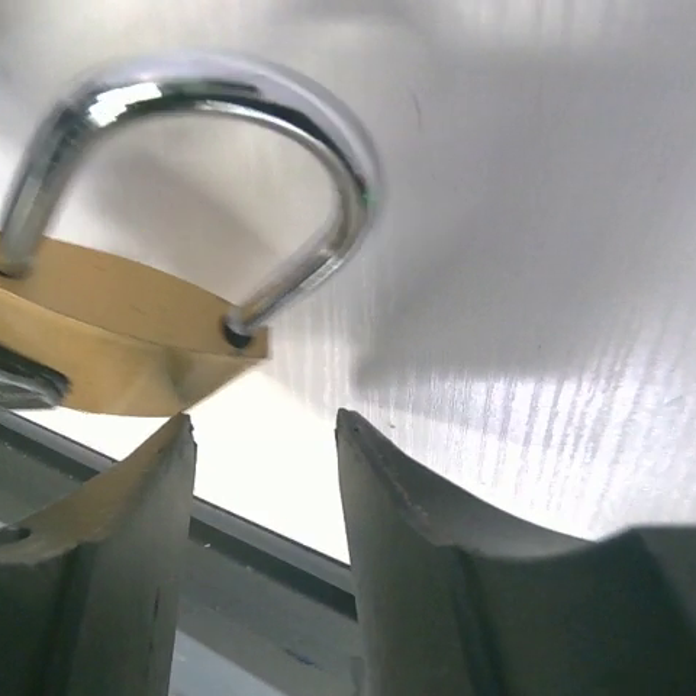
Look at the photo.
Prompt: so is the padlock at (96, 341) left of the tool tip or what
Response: Yes.

